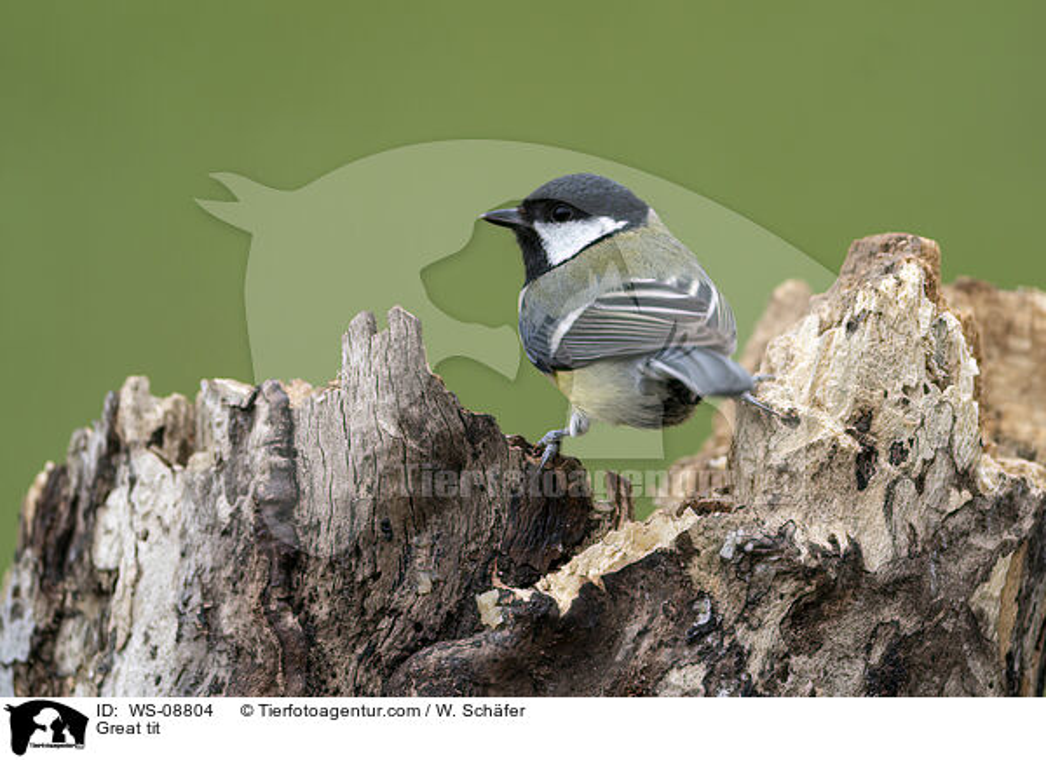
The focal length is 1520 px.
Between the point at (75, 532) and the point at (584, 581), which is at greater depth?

The point at (75, 532).

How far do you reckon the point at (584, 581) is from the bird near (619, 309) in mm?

67 mm.

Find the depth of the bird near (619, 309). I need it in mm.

367 mm.

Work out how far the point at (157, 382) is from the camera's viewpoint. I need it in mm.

445 mm.

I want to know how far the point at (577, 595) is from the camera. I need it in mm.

342 mm.

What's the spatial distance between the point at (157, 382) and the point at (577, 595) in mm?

165 mm.

